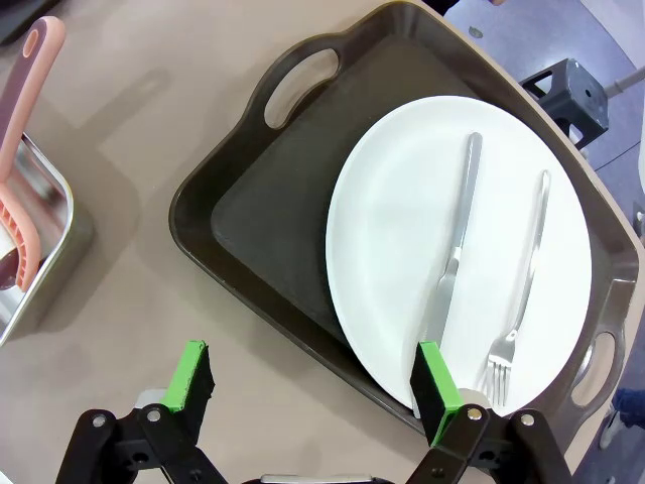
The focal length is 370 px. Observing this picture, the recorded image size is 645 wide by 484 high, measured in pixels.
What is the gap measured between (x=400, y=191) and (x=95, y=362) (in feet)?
0.812

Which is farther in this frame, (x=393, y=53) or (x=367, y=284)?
(x=393, y=53)

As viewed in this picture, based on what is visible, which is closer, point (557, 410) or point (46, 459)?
point (46, 459)

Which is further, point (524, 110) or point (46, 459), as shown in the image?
point (524, 110)

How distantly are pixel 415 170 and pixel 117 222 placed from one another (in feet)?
0.709

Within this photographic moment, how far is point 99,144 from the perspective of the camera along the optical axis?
22.6 centimetres

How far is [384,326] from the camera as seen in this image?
23.5cm

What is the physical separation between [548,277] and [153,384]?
0.320m

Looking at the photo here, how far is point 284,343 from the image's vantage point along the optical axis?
9.42 inches

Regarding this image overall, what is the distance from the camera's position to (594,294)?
308 millimetres

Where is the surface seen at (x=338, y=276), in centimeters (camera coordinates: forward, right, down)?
(22.8, 0.8, 1.8)

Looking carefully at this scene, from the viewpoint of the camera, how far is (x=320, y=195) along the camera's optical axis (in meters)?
0.257

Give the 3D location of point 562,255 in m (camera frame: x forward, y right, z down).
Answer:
(0.277, 0.212, 0.006)

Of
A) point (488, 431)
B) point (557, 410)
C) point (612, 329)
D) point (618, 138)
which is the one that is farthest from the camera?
point (618, 138)

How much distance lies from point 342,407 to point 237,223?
0.487 feet

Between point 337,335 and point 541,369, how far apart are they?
17.9 cm

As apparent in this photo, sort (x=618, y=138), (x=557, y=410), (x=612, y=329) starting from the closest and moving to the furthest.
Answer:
(x=557, y=410) → (x=612, y=329) → (x=618, y=138)

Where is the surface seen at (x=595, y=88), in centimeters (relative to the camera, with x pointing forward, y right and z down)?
(106.8, 107.8, -64.0)

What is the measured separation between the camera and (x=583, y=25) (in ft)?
5.215

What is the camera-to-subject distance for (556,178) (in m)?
0.283

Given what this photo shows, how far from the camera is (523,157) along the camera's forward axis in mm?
280

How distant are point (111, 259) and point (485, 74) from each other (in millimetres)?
345

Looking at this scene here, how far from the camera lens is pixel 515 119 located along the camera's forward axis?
0.897 feet
